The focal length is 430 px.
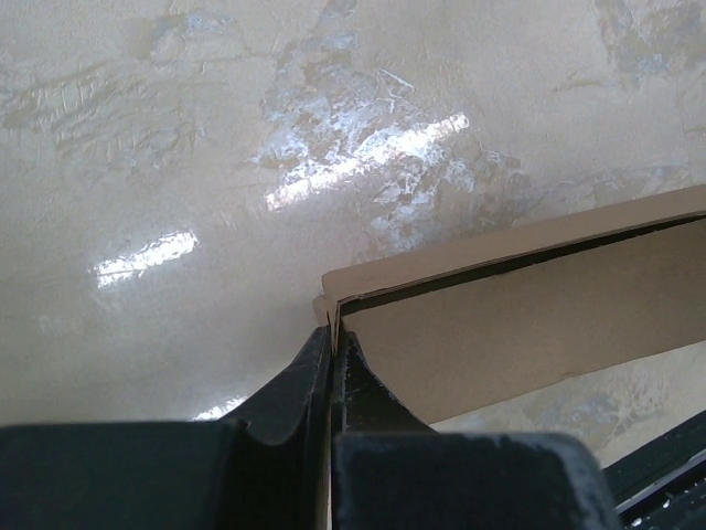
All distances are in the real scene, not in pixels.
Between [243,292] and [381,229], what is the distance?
0.281 feet

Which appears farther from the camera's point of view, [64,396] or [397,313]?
[64,396]

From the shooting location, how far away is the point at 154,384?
23.4 centimetres

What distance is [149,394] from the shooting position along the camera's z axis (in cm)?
23.4

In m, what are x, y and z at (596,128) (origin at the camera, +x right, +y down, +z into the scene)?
(0.148, -0.088, 0.267)

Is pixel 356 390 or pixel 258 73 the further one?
pixel 258 73

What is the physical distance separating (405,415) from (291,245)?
0.571ft

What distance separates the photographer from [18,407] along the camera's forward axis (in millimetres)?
224

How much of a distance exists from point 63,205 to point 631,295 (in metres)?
0.270

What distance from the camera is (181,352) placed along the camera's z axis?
235mm

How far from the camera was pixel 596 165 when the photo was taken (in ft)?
0.879

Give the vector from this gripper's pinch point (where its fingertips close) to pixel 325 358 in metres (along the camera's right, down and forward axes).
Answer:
(-0.001, -0.001, -0.034)

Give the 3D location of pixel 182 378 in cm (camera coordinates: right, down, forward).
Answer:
(-9.8, 6.0, 23.6)

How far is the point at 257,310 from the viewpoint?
240 millimetres

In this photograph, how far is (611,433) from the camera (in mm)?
278

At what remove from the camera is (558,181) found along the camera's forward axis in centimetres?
26.5

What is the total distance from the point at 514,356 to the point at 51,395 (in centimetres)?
23.4

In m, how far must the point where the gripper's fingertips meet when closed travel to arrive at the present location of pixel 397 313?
0.024

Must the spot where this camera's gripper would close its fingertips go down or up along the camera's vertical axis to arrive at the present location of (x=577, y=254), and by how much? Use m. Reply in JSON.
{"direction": "up", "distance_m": 0.030}

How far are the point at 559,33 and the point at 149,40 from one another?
0.238 m

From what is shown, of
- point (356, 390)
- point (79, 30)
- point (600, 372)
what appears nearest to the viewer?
point (356, 390)

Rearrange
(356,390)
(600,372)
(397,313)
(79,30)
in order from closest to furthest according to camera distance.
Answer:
(356,390) → (397,313) → (79,30) → (600,372)

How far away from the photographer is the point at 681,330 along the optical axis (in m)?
0.169

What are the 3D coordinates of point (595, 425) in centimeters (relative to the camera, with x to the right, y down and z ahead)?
(15.2, 10.2, 27.6)

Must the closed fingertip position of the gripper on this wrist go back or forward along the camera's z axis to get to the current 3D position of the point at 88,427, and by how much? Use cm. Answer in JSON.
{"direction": "back", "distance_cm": 11.5}

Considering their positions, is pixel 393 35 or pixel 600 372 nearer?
pixel 393 35

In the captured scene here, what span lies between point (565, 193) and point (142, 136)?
247mm
